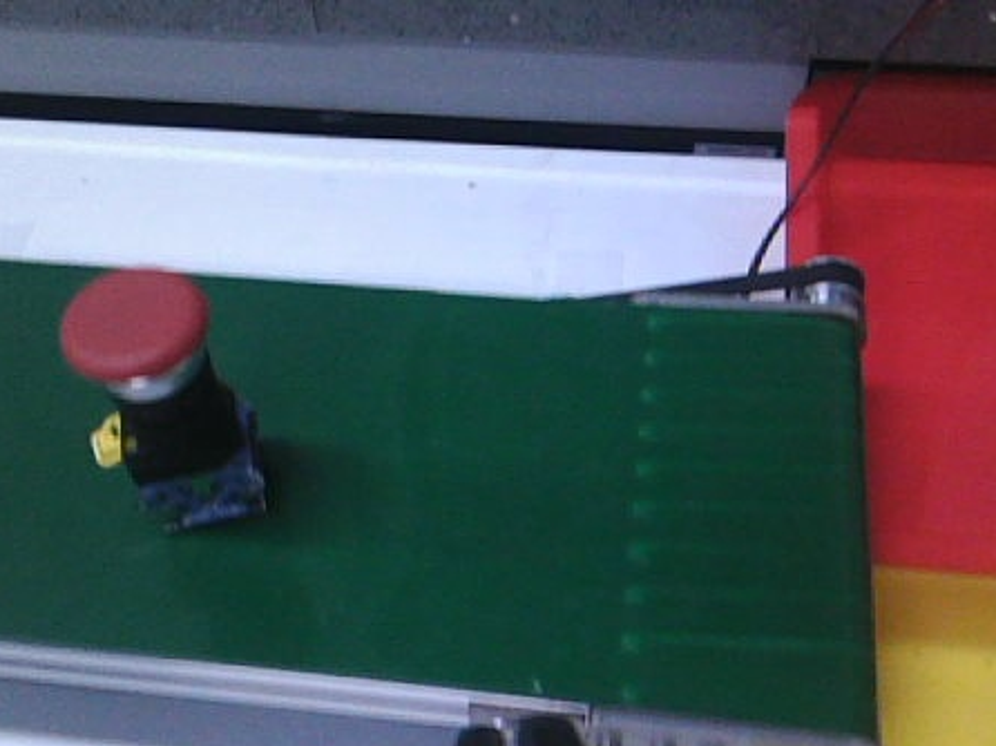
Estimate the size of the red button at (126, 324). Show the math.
Real span ≈ 3.8 cm
Endpoints: (61, 324), (206, 324)
Span in pixels = 206 - 61 = 145 px
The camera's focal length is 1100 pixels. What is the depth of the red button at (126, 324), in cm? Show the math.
Distance from the camera = focal length × real span / span in pixels = 1100 × 3.8 / 145 = 28.8 cm
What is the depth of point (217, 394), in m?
0.317
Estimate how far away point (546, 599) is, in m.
0.321
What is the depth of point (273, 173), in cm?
53.1
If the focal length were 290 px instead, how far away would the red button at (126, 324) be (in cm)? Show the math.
Distance from the camera = focal length × real span / span in pixels = 290 × 3.8 / 145 = 7.6 cm
